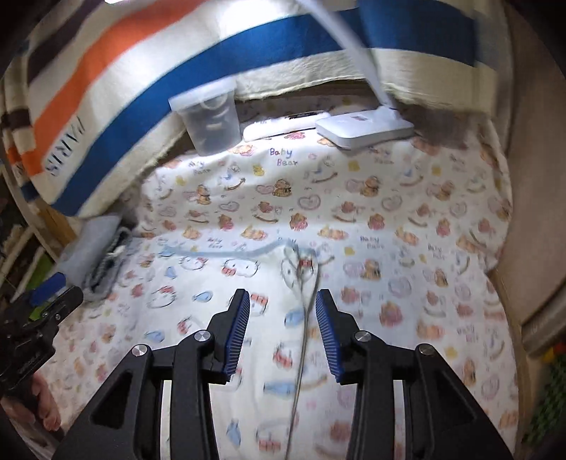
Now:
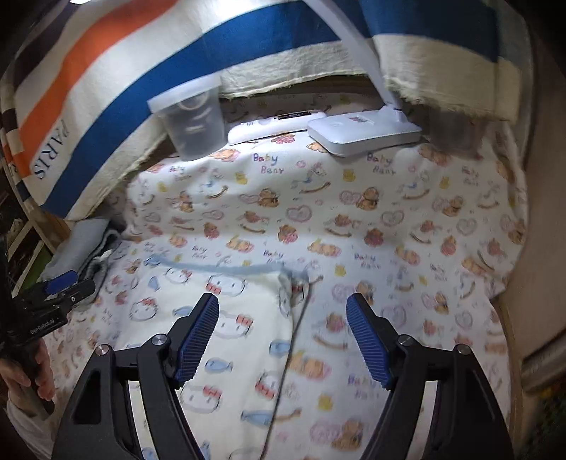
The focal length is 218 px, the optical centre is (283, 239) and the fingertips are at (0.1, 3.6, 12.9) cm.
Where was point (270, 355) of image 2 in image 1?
[286, 327]
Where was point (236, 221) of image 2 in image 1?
[251, 212]
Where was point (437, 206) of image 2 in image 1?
[430, 192]
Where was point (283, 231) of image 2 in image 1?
[294, 219]
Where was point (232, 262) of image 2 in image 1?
[248, 249]
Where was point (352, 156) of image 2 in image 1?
[356, 149]
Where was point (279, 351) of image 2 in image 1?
[294, 322]
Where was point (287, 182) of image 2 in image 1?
[300, 173]
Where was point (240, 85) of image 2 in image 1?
[255, 88]
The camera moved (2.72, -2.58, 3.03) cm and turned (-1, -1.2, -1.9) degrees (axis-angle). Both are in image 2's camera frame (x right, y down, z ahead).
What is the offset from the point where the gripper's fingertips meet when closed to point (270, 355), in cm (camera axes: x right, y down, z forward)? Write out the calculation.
Match in image 1: (286, 327)
Lens distortion: too large to triangulate
Estimated depth: about 20.6 cm
Right of the camera: about -1.4 cm
Down from the camera: about 12.2 cm
Offset = (right, down, depth) - fingertips = (-1.4, 12.2, 20.6) - (0.1, 3.6, 12.9) = (-1.5, 8.6, 7.7) cm
Between the fingers? no
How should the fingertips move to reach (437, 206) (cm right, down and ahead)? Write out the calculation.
Match in image 1: (430, 192)
Lens distortion: too large to triangulate
Estimated depth: about 24.1 cm
Right of the camera: about 20.8 cm
Down from the camera: about -4.4 cm
Offset = (right, down, depth) - fingertips = (20.8, -4.4, 24.1) - (0.1, 3.6, 12.9) = (20.7, -8.0, 11.2) cm
Between the fingers? no
